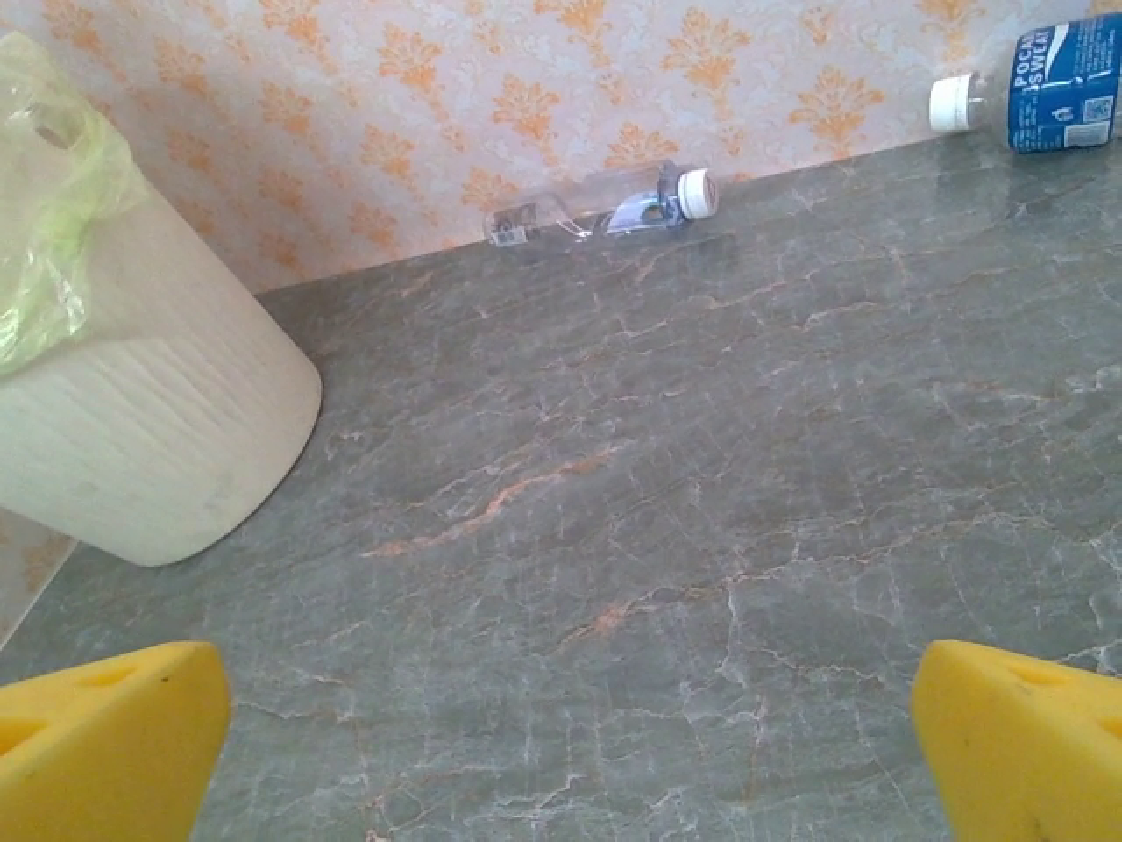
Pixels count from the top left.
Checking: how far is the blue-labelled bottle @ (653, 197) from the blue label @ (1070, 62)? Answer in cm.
24.2
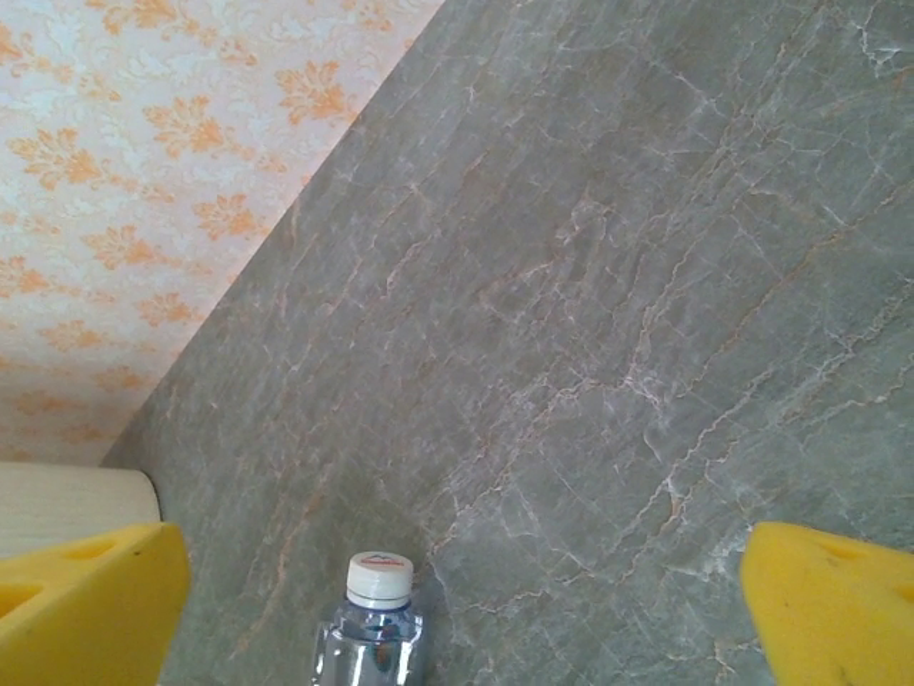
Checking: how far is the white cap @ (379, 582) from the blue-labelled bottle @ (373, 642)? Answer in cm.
2.8
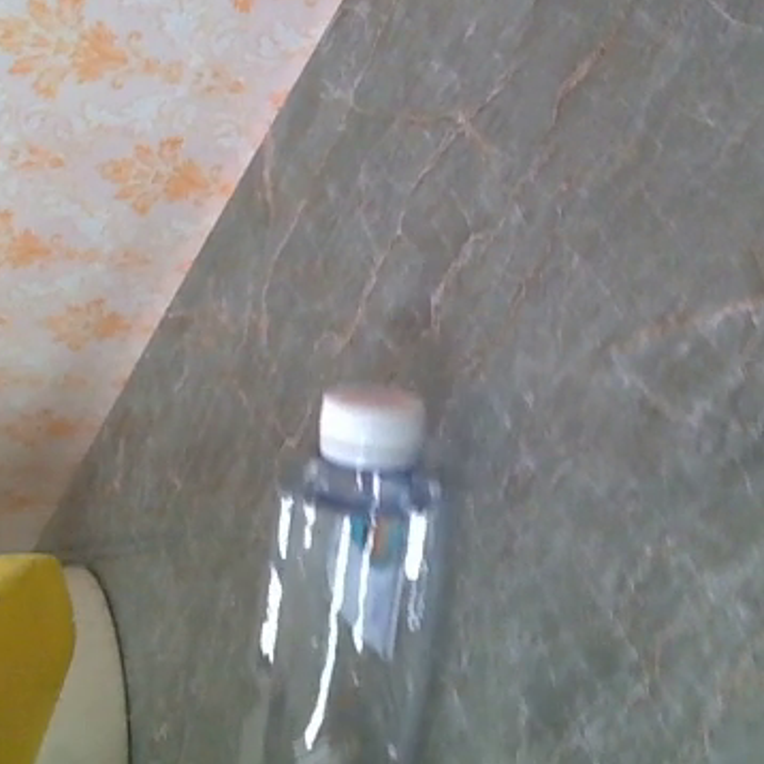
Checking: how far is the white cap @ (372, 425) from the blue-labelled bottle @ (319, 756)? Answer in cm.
16.9
